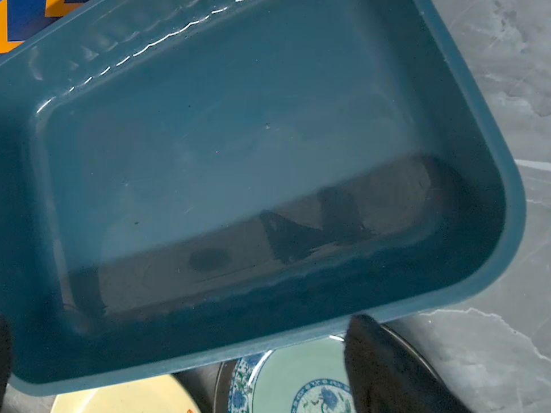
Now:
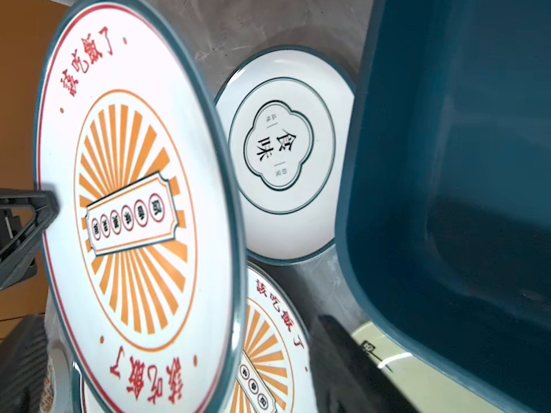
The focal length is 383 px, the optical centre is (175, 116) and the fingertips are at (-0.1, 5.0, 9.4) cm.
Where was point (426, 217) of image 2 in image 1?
[64, 292]
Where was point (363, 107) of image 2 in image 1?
out of view
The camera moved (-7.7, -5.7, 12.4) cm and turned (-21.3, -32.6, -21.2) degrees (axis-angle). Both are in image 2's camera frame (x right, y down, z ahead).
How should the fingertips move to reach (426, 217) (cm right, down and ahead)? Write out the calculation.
In image 1: (64, 292)
Lens distortion: small
With the camera's turn undone = (64, 292) rotated by (21.3, 32.6, 21.2) degrees = (260, 129)
Parallax in x = 260 − 426 = -166 px
Pixels from centre = 260 − 175 = 85 px
Depth = (focal length × move right − pixels from centre × move ahead) ÷ parallax = (383 × (-7.7) − 85 × 12.4) ÷ (-166) = (-2949.1 − 1054) ÷ (-166) = -4003.1 ÷ (-166) = 24.1 cm
Right of the camera ≈ 15.8 cm
Down from the camera ≈ 6.0 cm
From the fingertips = (right, down, depth) − fingertips = (15.8, 6.0, 24.1) − (-0.1, 5.0, 9.4) = (15.9, 1.0, 14.7) cm
Is that point where the fingertips would close? no
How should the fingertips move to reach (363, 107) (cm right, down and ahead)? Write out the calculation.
In image 1: out of view, so can't triangulate
Depth ≈ 22.3 cm
Right of the camera = (x − centre x) × depth ÷ focal length = (363 − 175) × 22.3 ÷ 383 = 10.9 cm
Down from the camera = (y − centre y) × depth ÷ focal length = (107 − 116) × 22.3 ÷ 383 = -0.5 cm
From the fingertips = (right, down, depth) − fingertips = (10.9, -0.5, 22.3) − (-0.1, 5.0, 9.4) = (11.0, -5.5, 12.9) cm
Is that point where the fingertips would close? no
